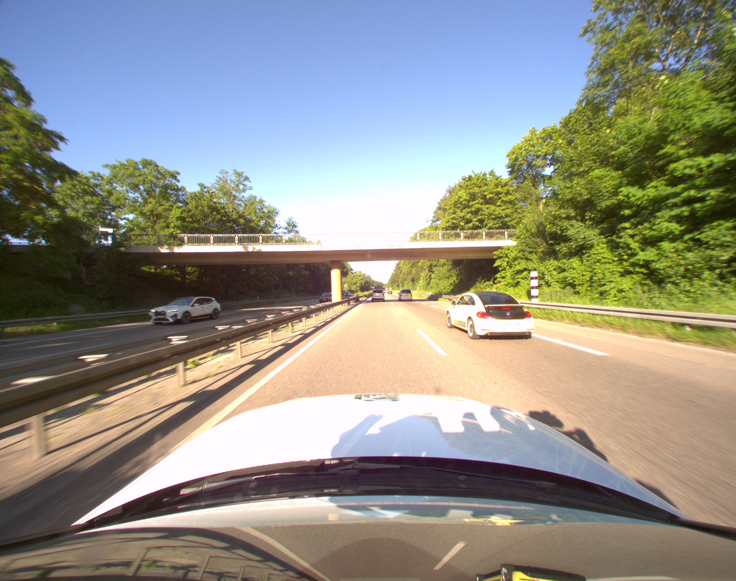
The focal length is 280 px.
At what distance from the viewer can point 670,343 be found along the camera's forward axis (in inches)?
287

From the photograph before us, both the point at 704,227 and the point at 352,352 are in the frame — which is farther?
the point at 704,227

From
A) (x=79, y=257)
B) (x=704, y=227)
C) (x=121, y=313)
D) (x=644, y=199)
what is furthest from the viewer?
(x=79, y=257)

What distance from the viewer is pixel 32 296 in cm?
1658

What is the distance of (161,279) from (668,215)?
4297 centimetres

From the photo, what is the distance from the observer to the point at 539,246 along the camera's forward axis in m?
21.1

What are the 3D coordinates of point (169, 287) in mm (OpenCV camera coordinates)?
(-23165, -135, 31361)

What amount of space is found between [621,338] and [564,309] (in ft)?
13.5

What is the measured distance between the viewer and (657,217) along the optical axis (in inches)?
460

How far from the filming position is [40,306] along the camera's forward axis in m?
16.7

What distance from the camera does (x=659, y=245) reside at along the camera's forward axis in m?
11.4

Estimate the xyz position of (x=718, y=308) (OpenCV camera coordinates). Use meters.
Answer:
(10.09, 0.57, 8.05)

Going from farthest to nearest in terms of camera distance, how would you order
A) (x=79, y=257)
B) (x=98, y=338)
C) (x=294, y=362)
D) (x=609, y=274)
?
(x=79, y=257), (x=609, y=274), (x=98, y=338), (x=294, y=362)

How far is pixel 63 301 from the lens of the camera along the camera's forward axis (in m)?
17.8

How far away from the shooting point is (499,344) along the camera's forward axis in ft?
24.8

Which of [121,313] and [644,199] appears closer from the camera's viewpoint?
[644,199]

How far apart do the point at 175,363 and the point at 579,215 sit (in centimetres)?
2032

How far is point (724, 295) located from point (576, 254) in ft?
28.6

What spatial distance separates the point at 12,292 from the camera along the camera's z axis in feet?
52.8

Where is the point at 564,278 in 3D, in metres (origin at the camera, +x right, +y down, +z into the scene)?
(11.68, -0.62, 16.80)

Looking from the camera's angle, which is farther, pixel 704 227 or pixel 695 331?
pixel 704 227

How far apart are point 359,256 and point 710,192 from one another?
2258 cm

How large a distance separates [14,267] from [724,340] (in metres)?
36.3
